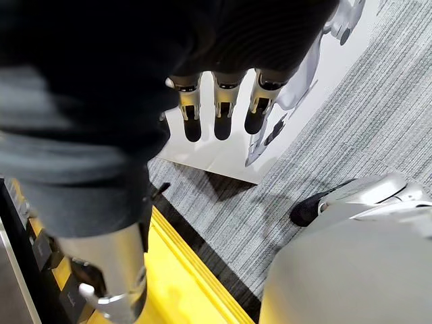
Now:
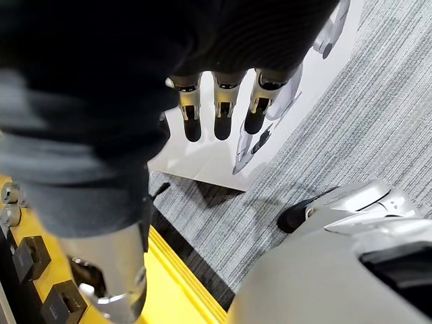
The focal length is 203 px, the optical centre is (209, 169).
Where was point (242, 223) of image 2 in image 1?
[254, 216]
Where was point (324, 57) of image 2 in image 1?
[342, 43]
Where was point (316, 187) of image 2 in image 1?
[332, 179]
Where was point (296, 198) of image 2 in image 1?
[310, 191]
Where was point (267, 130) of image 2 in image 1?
[281, 120]
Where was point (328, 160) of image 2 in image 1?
[344, 152]
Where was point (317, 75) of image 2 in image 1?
[334, 62]
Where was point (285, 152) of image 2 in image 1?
[299, 143]
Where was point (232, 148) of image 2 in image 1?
[245, 139]
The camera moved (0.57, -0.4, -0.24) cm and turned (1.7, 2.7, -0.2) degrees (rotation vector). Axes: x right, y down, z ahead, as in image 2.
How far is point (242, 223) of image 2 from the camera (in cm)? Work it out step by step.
Same point in image 1: (254, 216)
Lens distortion: small
Without the rotation = (254, 216) rotated by (-1.7, -2.7, 0.2) degrees = (244, 222)
Parallax in x = 244 − 242 = 2 px, too small to triangulate
Depth by eye ≈ 59.8 cm
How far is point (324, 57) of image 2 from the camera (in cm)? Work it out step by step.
Same point in image 1: (342, 43)
Lens distortion: small
Without the rotation = (342, 43) rotated by (-1.7, -2.7, 0.2) degrees = (327, 55)
Parallax in x = 327 − 324 = 3 px, too small to triangulate
Depth by eye ≈ 41.2 cm
